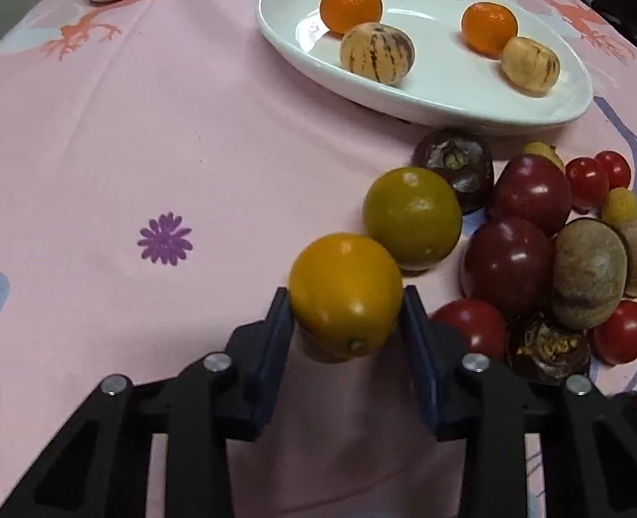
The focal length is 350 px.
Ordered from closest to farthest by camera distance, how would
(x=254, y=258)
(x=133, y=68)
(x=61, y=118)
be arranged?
1. (x=254, y=258)
2. (x=61, y=118)
3. (x=133, y=68)

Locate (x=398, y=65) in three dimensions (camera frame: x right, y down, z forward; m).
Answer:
(0.041, -0.100, 0.162)

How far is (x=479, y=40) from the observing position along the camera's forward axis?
0.210 m

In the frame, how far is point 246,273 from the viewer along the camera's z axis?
13.9 centimetres

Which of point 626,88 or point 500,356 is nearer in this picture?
point 500,356

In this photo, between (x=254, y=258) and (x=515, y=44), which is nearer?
(x=254, y=258)

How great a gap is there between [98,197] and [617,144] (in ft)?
1.161

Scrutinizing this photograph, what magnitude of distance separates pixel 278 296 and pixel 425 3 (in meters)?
0.305

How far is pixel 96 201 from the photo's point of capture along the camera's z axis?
14.9 cm

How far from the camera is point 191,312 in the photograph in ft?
0.426

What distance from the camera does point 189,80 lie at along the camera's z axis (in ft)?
0.637

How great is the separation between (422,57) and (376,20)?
0.043 meters

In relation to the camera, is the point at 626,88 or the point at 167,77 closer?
the point at 167,77

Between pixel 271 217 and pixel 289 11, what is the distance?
176 mm

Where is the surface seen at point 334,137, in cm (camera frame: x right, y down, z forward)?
(0.8, -6.3, 17.6)

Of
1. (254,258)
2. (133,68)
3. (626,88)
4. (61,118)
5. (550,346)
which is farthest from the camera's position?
(626,88)

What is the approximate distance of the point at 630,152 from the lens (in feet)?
0.625

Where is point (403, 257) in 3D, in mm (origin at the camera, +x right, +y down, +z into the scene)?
(30, 0, 123)

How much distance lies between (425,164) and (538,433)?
12.2 cm

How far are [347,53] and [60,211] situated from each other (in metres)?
0.174

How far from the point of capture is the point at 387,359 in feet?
0.409

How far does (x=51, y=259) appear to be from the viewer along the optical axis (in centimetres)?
13.2

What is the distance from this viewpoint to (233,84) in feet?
0.635
